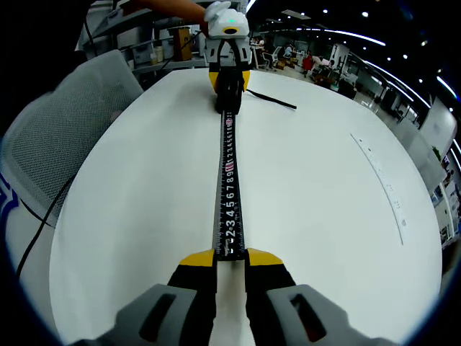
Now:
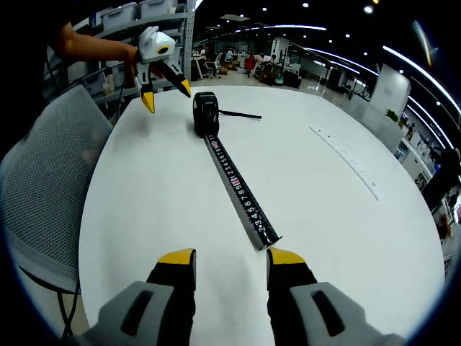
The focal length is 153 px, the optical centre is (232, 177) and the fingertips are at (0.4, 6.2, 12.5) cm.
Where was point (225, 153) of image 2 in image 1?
[234, 133]
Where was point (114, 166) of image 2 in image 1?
[126, 131]
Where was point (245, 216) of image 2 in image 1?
[221, 210]
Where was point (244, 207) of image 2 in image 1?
[223, 199]
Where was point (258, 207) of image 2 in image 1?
[239, 203]
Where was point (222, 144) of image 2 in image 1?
[235, 123]
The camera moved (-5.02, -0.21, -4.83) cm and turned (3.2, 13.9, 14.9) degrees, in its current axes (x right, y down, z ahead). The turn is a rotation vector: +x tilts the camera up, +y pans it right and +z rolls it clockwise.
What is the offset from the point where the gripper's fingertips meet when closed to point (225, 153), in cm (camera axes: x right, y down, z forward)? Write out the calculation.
In image 1: (234, 133)
Lens distortion: small
Corrected for the turn = (234, 133) rotated by (-3.2, -13.9, -14.9) degrees = (186, 147)
Disparity in x = 186 − 225 = -39 px
Pixels from centre = 186 − 232 = -46 px
Depth = (focal length × move right − pixels from centre × move ahead) / disparity = (153 × (-5.02) − (-46) × (-4.83)) / (-39) = (-768.06 − 222.18) / (-39) = -990.24 / (-39) = 25.4 cm
Right of the camera = (x − centre x) × depth / focal length = (225 − 232) × 25.4 / 153 = -1.2 cm
Down from the camera = (y − centre y) × depth / focal length = (153 − 177) × 25.4 / 153 = -4.0 cm
From the fingertips = (right, down, depth) − fingertips = (-1.2, -4.0, 25.4) − (0.4, 6.2, 12.5) = (-1.6, -10.2, 12.9) cm
Between the fingers? no
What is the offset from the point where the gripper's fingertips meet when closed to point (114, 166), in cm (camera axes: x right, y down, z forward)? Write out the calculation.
In image 1: (126, 131)
Lens distortion: too large to triangulate
Depth ≈ 22.8 cm
Right of the camera ≈ -22.6 cm
Down from the camera ≈ -2.1 cm
From the fingertips = (right, down, depth) − fingertips = (-22.6, -2.1, 22.8) − (0.4, 6.2, 12.5) = (-23.0, -8.3, 10.3) cm
Between the fingers? no
